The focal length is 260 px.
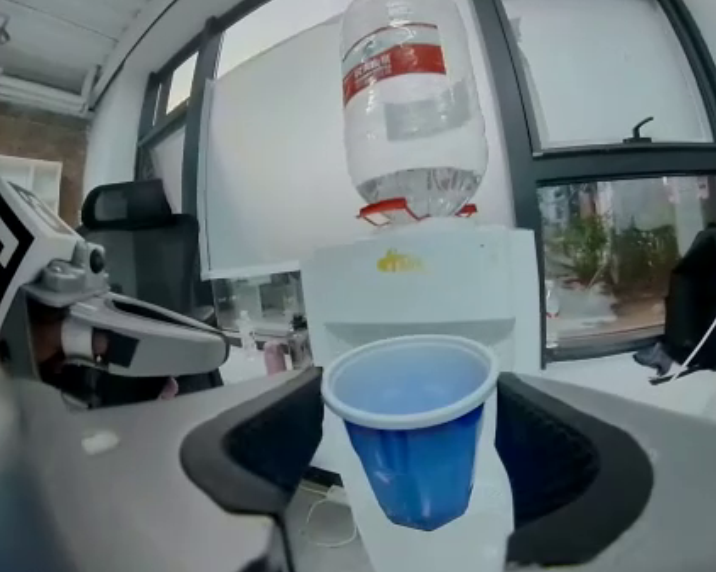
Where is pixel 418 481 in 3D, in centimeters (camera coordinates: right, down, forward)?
(1.9, 7.2, 8.2)

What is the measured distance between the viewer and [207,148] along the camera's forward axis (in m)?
1.362

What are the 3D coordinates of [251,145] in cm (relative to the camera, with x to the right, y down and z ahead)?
(-56.7, -69.7, 118.3)

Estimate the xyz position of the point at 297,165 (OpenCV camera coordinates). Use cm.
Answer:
(-28.1, -52.4, 106.9)

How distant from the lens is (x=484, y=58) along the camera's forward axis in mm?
626

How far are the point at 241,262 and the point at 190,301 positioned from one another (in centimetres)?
47.3

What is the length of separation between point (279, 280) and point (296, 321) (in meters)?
0.350

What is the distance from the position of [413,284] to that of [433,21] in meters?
0.396

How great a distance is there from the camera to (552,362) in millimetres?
718

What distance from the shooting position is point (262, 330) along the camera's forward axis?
136.4cm

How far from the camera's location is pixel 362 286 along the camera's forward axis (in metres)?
0.309

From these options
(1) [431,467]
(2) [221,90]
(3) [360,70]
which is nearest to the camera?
(1) [431,467]

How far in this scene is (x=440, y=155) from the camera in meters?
0.301

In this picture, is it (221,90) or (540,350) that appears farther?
(221,90)

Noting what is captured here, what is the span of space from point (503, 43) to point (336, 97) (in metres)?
0.692

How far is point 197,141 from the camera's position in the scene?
1.324 meters

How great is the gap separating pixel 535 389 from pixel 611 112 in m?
1.064

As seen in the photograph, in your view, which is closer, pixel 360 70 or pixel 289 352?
pixel 360 70

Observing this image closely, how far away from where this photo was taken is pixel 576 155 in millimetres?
552

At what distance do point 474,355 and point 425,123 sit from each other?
31.7 centimetres

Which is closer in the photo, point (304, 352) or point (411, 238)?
point (411, 238)

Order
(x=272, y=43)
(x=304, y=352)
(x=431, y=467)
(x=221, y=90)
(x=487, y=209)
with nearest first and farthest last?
1. (x=431, y=467)
2. (x=487, y=209)
3. (x=304, y=352)
4. (x=272, y=43)
5. (x=221, y=90)

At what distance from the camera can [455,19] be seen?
27.0 cm
